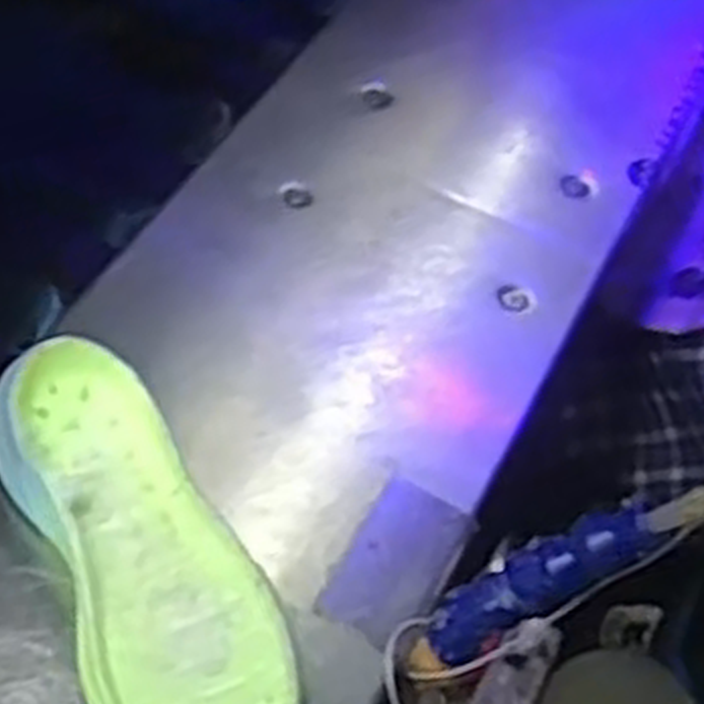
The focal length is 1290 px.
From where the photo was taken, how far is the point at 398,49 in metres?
0.876

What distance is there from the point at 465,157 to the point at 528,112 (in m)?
0.077

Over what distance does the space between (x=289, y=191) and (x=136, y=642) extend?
307 mm

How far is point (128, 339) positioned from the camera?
27.00 inches

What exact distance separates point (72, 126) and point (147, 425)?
32.9 centimetres

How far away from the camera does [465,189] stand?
805 millimetres

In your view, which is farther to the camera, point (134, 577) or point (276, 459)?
point (276, 459)

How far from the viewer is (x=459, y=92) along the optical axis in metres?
0.867

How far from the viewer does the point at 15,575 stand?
1.935ft

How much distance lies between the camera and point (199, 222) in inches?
29.48

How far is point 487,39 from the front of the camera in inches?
36.32

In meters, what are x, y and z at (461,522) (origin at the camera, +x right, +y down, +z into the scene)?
(0.054, 0.083, 0.645)

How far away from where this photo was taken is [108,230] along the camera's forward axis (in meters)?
0.774

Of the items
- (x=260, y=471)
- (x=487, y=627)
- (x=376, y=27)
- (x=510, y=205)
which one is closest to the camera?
(x=487, y=627)

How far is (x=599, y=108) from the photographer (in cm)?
88.2

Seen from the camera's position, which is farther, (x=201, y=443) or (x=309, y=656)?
(x=201, y=443)

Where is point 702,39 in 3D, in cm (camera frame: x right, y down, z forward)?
(25.3, -22.6, 93.1)

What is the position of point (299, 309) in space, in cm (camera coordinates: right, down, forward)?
(-2.9, -2.4, 70.6)

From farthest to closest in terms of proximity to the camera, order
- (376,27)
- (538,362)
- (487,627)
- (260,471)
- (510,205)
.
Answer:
1. (376,27)
2. (510,205)
3. (538,362)
4. (260,471)
5. (487,627)

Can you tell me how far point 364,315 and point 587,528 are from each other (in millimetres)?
234

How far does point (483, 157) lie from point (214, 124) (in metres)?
0.179

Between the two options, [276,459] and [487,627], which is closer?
[487,627]

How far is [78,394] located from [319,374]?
128 mm
